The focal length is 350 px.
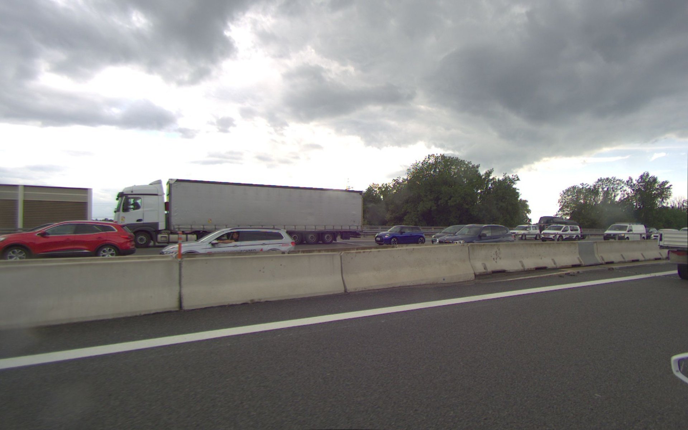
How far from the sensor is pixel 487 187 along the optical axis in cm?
7512

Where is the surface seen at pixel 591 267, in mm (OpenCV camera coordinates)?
(7962, 1558, 11460)

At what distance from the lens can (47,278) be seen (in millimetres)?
4978

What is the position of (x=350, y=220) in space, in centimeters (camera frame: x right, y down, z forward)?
(34, 21, 2722)

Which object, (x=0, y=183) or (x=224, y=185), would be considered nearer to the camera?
(x=224, y=185)

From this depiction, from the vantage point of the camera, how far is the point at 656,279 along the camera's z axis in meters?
9.28

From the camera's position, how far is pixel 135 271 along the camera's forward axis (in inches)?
219

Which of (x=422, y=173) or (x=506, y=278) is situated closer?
(x=506, y=278)

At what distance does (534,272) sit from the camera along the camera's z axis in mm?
10066

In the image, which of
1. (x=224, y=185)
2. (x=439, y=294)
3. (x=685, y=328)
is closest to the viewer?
(x=685, y=328)

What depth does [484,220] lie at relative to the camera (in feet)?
251

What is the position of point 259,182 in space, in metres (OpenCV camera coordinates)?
(-5.87, -2.25, 23.86)

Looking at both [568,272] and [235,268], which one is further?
[568,272]

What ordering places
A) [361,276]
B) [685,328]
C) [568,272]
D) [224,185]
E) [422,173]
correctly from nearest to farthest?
[685,328], [361,276], [568,272], [224,185], [422,173]

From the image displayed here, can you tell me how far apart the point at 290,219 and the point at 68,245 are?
44.0ft

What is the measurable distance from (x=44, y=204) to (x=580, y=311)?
3301cm

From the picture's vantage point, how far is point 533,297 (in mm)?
6915

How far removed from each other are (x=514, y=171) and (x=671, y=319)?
77.7m

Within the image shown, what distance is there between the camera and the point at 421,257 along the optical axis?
8708 mm

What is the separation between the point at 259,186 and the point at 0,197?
18.5 meters

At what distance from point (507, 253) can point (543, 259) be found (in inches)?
66.8

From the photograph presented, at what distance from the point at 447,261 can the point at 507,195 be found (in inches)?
2686

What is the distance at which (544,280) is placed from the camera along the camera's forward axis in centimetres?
878
